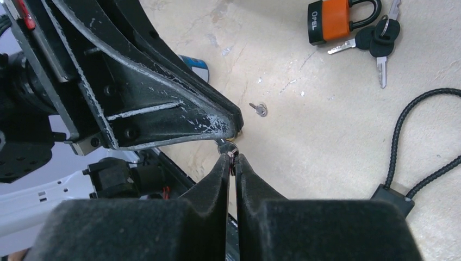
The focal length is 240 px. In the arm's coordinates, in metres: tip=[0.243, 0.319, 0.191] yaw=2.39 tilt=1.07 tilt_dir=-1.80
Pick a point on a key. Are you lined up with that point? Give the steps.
Key: pixel (360, 41)
Going straight down, the gripper lands at: (335, 143)
Gap right in the picture ≈ 0.030 m
Gap up in the picture ≈ 0.111 m
Picture right, in the arm's axes = (cos(yaw), sin(yaw)) = (cos(2.39), sin(2.39)) = (-0.731, 0.683)
Picture up, in the arm's axes = (-sin(yaw), cos(yaw)) = (-0.683, -0.731)
Move = gap right × picture right + gap up × picture up = 0.030 × (-0.731, 0.683) + 0.111 × (-0.683, -0.731) = (-0.098, -0.061) m
New position = tip + move = (0.243, 0.319) + (-0.098, -0.061) = (0.145, 0.258) m
Length of the move = √((-0.098)² + (-0.061)²) = 0.115 m
Lined up (within 0.02 m)? 0.115 ≥ 0.02, so no
